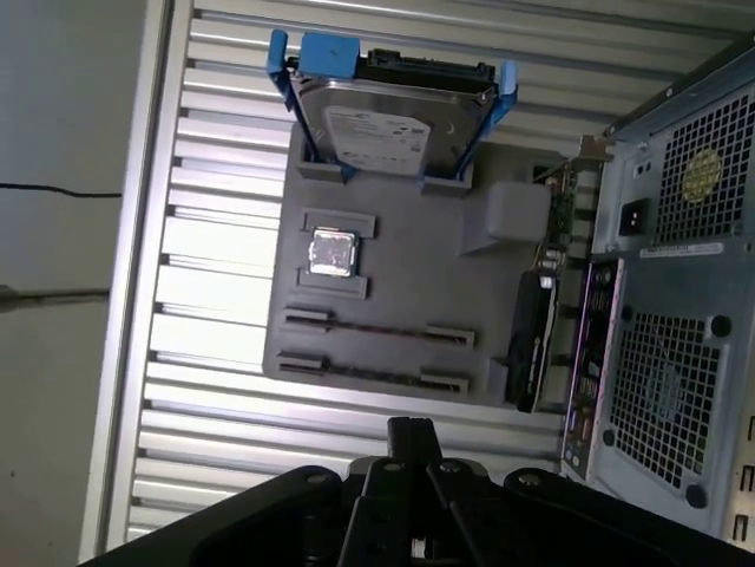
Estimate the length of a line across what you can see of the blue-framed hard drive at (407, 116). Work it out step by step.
True size ≈ 10.9 cm
Edges: (284, 98), (490, 129)
Size in pixels = sqrt((490 - 284)^2 + (129 - 98)^2) = 208 px
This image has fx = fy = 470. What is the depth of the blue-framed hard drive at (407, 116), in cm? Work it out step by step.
Distance = focal length * true size / size in pixels = 470 * 10.9 / 208 = 24.6 cm
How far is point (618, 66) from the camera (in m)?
0.37
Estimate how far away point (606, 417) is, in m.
0.31
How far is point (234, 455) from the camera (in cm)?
37.4
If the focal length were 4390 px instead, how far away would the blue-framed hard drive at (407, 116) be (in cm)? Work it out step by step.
Distance = focal length * true size / size in pixels = 4390 * 10.9 / 208 = 230.1 cm
